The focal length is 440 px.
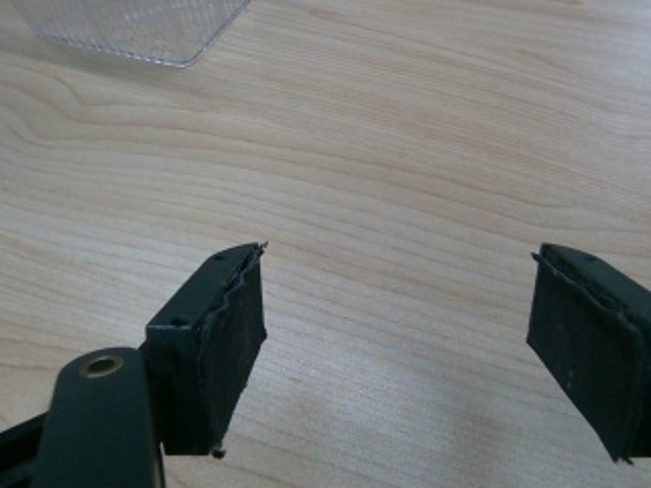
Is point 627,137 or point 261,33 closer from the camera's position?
point 627,137

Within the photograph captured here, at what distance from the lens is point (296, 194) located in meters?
0.178

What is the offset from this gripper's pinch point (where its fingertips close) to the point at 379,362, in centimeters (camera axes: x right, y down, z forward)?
(0.0, 3.1, 2.6)

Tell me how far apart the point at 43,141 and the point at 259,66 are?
0.104 m

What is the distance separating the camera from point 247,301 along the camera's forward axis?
89 millimetres

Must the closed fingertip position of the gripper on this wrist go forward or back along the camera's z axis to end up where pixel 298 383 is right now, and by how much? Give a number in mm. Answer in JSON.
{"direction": "forward", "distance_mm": 25}

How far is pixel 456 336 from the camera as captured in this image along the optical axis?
0.140m

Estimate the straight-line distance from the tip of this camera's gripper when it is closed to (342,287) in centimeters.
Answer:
4.4

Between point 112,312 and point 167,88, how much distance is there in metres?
0.118

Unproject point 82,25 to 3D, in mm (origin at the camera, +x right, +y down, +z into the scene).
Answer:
(-121, -110, 230)

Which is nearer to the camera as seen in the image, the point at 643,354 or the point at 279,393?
the point at 643,354

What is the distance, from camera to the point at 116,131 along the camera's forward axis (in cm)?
20.6

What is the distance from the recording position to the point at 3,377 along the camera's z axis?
5.75 inches

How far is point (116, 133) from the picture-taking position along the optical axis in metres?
0.205

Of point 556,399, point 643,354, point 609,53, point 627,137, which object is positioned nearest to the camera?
point 643,354

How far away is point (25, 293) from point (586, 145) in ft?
0.738

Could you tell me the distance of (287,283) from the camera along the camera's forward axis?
156mm

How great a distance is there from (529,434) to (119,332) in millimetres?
132

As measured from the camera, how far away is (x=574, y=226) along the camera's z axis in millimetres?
158

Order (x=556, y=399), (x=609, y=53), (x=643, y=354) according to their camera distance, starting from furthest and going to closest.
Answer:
(x=609, y=53), (x=556, y=399), (x=643, y=354)

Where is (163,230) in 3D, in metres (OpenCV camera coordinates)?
(-0.061, -0.005, 0.173)

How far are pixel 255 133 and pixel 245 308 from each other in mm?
128

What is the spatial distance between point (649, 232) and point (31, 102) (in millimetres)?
276

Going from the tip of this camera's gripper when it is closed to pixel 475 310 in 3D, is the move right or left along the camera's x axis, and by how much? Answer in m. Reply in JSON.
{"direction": "right", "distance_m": 0.032}

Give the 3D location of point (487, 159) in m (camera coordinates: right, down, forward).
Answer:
(0.068, -0.035, 0.180)

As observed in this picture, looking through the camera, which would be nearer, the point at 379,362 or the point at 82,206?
the point at 379,362

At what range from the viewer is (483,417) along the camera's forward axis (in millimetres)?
126
